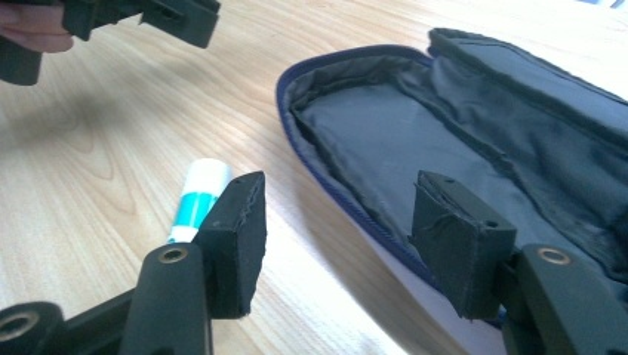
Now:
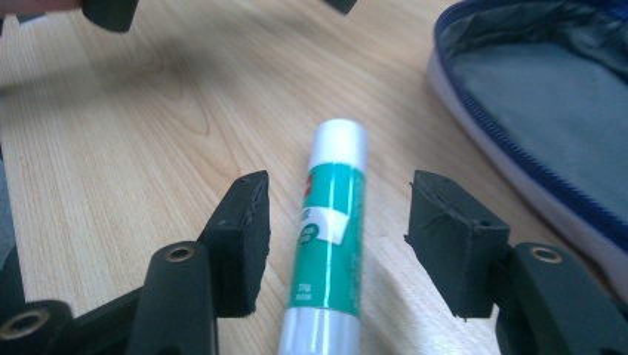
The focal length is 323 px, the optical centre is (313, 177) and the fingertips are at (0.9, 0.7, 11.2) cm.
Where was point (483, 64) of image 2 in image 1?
[332, 104]
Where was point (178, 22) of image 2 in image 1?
[92, 82]
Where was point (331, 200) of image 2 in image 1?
[192, 221]
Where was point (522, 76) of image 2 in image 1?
[360, 111]
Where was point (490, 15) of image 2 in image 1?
[329, 69]
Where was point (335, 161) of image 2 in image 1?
[199, 191]
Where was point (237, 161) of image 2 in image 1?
[134, 199]
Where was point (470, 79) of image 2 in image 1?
[319, 117]
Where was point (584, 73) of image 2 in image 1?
[404, 106]
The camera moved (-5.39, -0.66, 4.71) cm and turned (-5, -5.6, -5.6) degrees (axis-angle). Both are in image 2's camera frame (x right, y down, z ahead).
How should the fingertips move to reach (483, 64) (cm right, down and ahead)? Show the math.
Same point in image 1: (332, 104)
Lens distortion: small
Corrected for the turn = (332, 104) rotated by (5, 5.6, 5.6) degrees = (374, 77)
Parallax in x = 374 - 483 = -109 px
Pixels from centre = 374 - 313 = 61 px
Depth = (focal length * move right - pixels from centre * move ahead) / parallax = (323 * (-5.39) - 61 * 4.71) / (-109) = (-1740.97 - 287.31) / (-109) = -2028.28 / (-109) = 18.6 cm
Right of the camera = (x - centre x) * depth / focal length = (483 - 313) * 18.6 / 323 = 9.8 cm
Down from the camera = (y - centre y) * depth / focal length = (64 - 177) * 18.6 / 323 = -6.5 cm
From the fingertips = (right, down, depth) - fingertips = (9.8, -6.5, 18.6) - (0.9, 0.7, 11.2) = (8.9, -7.2, 7.4) cm
Between the fingers? no
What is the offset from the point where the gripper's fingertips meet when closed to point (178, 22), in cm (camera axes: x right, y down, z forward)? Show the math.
Same point in image 1: (92, 82)
Lens distortion: small
Corrected for the turn = (92, 82) rotated by (5, 5.6, 5.6) degrees = (141, 38)
Parallax in x = 141 - 178 = -37 px
Pixels from centre = 141 - 313 = -172 px
Depth = (focal length * move right - pixels from centre * move ahead) / parallax = (323 * (-5.39) - (-172) * 4.71) / (-37) = (-1740.97 - (-810.12)) / (-37) = -930.85 / (-37) = 25.2 cm
Right of the camera = (x - centre x) * depth / focal length = (178 - 313) * 25.2 / 323 = -10.5 cm
Down from the camera = (y - centre y) * depth / focal length = (22 - 177) * 25.2 / 323 = -12.1 cm
From the fingertips = (right, down, depth) - fingertips = (-10.5, -12.1, 25.2) - (0.9, 0.7, 11.2) = (-11.4, -12.8, 14.0) cm
Between the fingers? no
